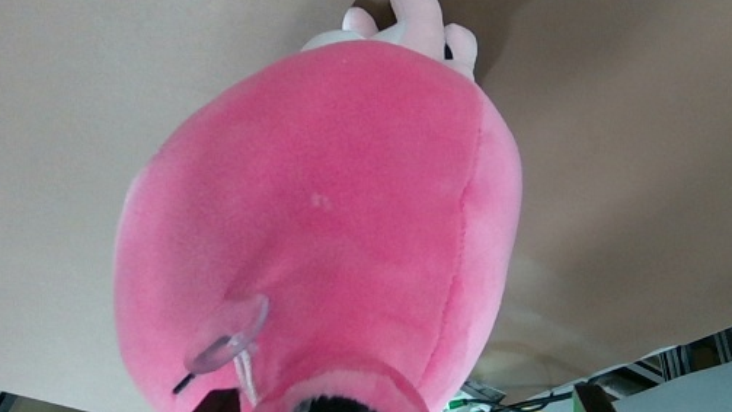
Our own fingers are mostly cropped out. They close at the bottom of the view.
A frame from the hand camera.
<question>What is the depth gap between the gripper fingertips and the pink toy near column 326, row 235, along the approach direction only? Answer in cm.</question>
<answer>1.5 centimeters</answer>
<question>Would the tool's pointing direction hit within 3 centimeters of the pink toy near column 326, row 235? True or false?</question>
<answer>False</answer>
